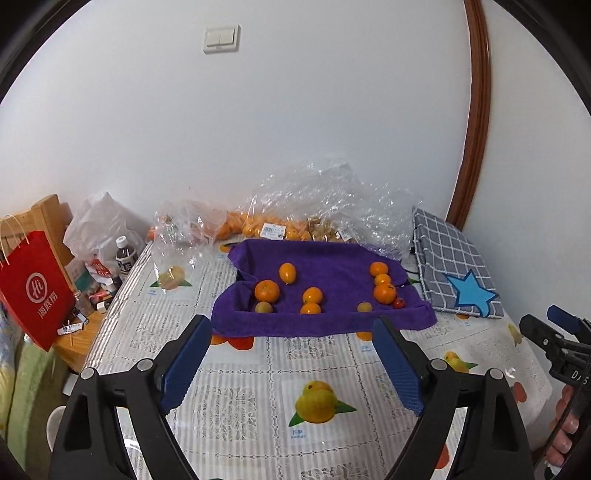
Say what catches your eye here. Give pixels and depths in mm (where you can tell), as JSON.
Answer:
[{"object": "blue star", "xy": [472, 293], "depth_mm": 400}, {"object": "small red fruit", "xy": [398, 303], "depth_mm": 376}, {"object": "red paper bag", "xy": [33, 288]}, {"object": "purple towel", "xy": [332, 266], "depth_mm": 481}]

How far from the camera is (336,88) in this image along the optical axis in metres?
0.460

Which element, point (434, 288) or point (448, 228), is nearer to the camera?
point (434, 288)

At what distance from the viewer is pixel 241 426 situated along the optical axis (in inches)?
8.20

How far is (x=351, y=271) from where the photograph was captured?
0.470 m

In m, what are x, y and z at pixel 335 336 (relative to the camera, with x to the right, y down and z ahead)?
(0.069, 0.126, 0.338)

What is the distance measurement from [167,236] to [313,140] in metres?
0.427

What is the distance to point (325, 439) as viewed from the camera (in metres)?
0.201

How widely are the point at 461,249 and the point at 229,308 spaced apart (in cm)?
60.0

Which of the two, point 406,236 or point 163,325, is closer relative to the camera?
point 163,325

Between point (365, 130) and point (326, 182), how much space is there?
0.630ft

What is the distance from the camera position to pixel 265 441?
196 mm

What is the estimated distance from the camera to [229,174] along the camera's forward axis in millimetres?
566

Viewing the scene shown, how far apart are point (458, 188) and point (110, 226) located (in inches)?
42.74

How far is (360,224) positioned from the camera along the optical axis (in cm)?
52.6

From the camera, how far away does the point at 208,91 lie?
432 millimetres

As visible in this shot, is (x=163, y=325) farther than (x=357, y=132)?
No

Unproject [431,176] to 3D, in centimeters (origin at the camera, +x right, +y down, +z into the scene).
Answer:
(46.3, -26.3, 61.4)
